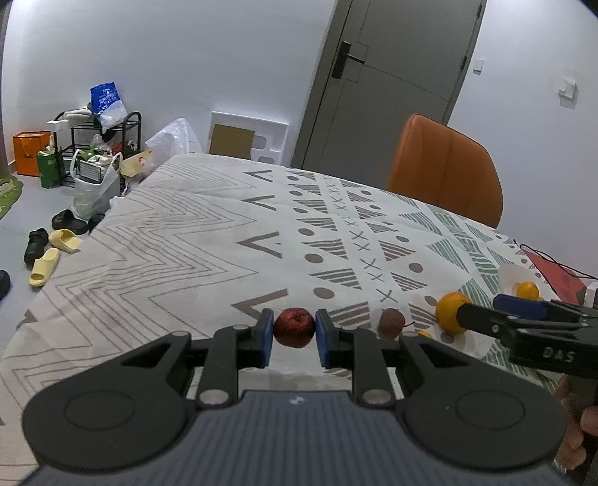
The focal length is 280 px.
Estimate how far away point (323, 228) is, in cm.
31.8
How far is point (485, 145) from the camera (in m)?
1.130
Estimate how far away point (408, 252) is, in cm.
31.5
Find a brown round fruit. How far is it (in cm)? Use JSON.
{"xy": [391, 324], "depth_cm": 20.6}
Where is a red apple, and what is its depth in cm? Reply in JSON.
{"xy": [295, 324], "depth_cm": 13.1}
